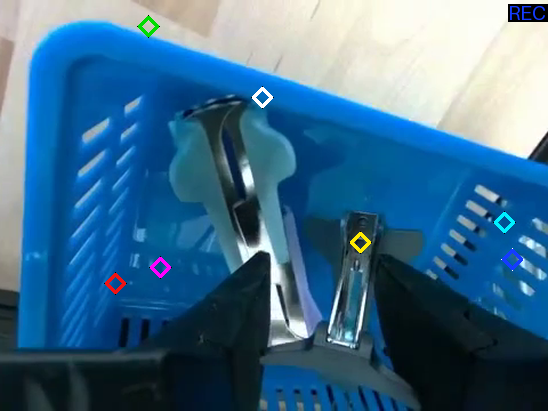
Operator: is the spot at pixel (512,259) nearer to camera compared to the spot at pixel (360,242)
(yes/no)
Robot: no
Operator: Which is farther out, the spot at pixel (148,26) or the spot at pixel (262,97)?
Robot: the spot at pixel (148,26)
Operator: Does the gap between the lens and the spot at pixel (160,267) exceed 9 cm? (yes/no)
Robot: yes
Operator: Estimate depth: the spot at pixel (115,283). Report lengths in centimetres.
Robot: 13.3 cm
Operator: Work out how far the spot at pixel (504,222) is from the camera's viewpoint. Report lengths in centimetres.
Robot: 13.2 cm
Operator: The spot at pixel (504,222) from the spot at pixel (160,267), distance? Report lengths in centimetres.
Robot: 12.9 cm
